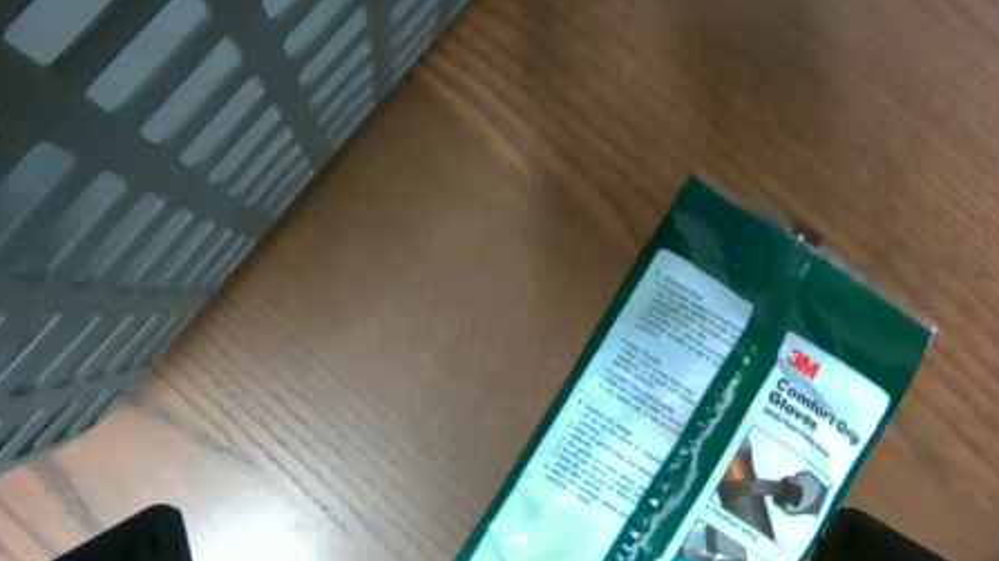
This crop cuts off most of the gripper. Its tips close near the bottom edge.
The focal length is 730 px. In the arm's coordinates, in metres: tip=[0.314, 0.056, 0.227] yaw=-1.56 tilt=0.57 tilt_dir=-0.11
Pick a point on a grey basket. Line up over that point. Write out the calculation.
Grey basket: pixel (41, 182)
Where the gripper would land: (452, 424)
Error right in the image ≈ -0.077 m
Error up in the image ≈ 0.055 m
Image right, in the arm's axes = (cos(yaw), sin(yaw)) = (cos(-1.56), sin(-1.56)) = (0.011, -1.000)
Image up, in the arm's axes = (-sin(yaw), cos(yaw)) = (1.000, 0.011)
Move = error right × image right + error up × image up = -0.077 × (0.011, -1.000) + 0.055 × (1.000, 0.011) = (0.054, 0.078) m
Goal = tip + move = (0.314, 0.056) + (0.054, 0.078) = (0.368, 0.134) m
Length of the move = √(0.054² + 0.078²) = 0.095 m
Lined up already (within 0.02 m)? 0.095 ≥ 0.02, so no
